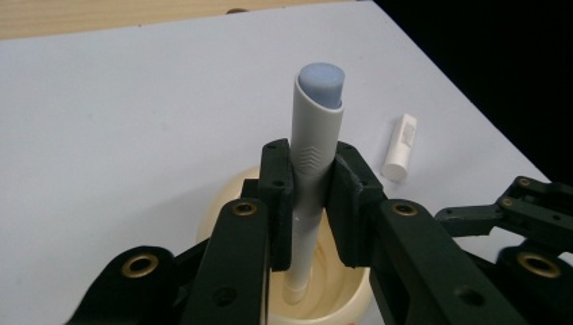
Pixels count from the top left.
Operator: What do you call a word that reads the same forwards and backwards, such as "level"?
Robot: A palindrome
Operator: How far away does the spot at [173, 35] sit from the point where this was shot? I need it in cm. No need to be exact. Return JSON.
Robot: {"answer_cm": 34}
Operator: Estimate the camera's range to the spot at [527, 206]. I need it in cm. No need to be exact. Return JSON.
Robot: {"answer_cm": 18}
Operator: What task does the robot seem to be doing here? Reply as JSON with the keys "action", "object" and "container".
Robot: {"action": "putting in or taking out", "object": "white pen-like stick with a blue end", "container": "cream-coloured cup"}
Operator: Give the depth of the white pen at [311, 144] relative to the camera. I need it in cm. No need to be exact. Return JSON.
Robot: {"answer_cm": 9}
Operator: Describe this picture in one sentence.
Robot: A black gripper holds a white pen-like stick with a blue end upright in a cream-coloured cup on a white surface, with a small white cylindrical object lying nearby.
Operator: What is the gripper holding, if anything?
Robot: A white pen-like stick with a blue end
